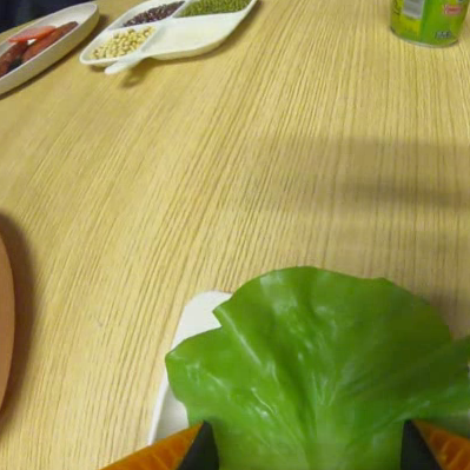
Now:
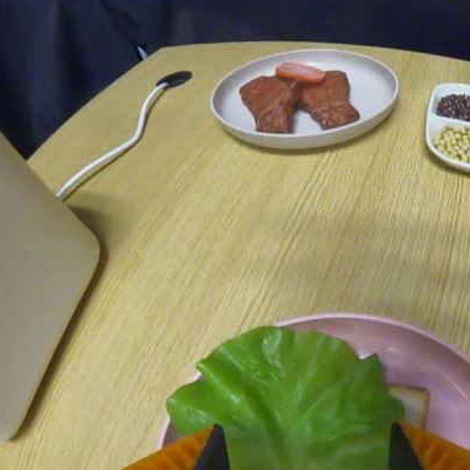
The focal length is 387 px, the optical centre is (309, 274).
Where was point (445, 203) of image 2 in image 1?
[78, 101]
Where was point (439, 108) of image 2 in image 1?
[122, 22]
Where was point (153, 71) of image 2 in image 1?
out of view
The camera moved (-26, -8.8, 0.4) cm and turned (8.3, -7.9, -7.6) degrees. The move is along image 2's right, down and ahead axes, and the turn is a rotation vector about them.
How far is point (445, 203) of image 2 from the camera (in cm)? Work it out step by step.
Same point in image 1: (78, 101)
Lens distortion: too large to triangulate
Estimated depth ≈ 31.2 cm
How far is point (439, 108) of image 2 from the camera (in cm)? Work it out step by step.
Same point in image 1: (122, 22)
Lens distortion: too large to triangulate
Estimated depth ≈ 36.6 cm
